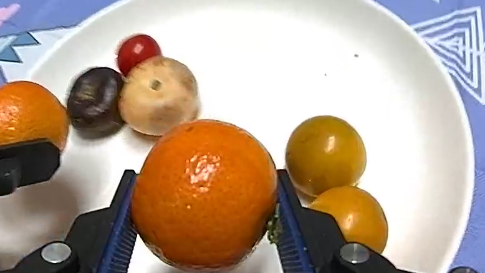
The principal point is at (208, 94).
Q1. What are the camera-frame x, y, z coordinates of the tangerine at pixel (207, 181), in millimetres? The axes are x forward, y left, z up.
A1. (94, -1, -24)

